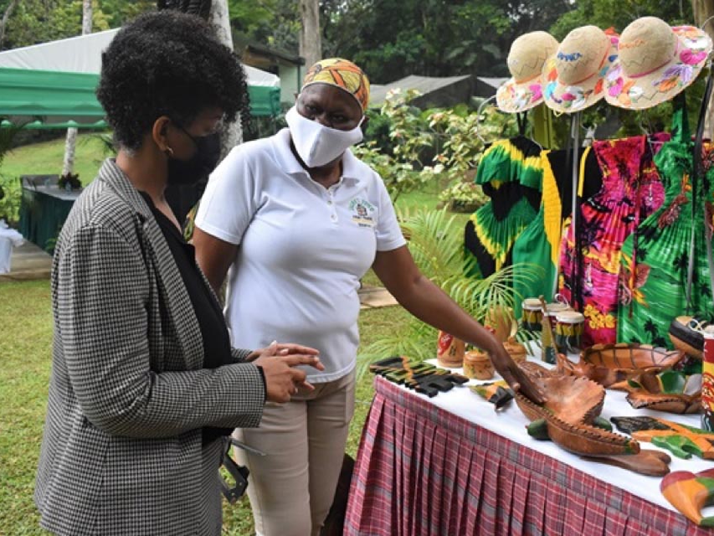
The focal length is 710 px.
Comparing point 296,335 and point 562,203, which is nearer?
point 296,335

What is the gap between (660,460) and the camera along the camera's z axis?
149 cm

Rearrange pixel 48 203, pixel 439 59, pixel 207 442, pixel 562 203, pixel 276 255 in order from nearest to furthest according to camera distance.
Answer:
pixel 207 442, pixel 276 255, pixel 562 203, pixel 48 203, pixel 439 59

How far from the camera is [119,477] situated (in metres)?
1.11

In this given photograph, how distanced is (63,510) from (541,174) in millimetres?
2118

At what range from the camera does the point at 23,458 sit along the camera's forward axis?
3571 mm

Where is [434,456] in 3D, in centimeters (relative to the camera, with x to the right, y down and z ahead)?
(21, 52, 196)

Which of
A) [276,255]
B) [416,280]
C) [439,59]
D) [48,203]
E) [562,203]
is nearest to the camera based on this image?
[276,255]

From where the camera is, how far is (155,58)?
116 cm

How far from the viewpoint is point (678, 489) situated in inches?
53.8

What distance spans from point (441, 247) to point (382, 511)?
1.80 metres

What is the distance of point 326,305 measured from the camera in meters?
1.77

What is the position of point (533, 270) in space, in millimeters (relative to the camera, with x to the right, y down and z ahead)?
(689, 11, 2776)

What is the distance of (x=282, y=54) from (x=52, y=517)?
19377 mm

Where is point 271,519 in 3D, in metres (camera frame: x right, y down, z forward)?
(-0.21, 0.63, 1.78)

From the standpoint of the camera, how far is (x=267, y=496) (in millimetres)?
1762

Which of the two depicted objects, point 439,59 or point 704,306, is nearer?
point 704,306

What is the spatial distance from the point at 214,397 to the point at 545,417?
2.83ft

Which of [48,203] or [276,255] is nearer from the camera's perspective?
[276,255]

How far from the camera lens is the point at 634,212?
233 cm

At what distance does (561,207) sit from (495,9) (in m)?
27.7

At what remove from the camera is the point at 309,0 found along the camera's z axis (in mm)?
10449

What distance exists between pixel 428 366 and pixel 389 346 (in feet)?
3.26
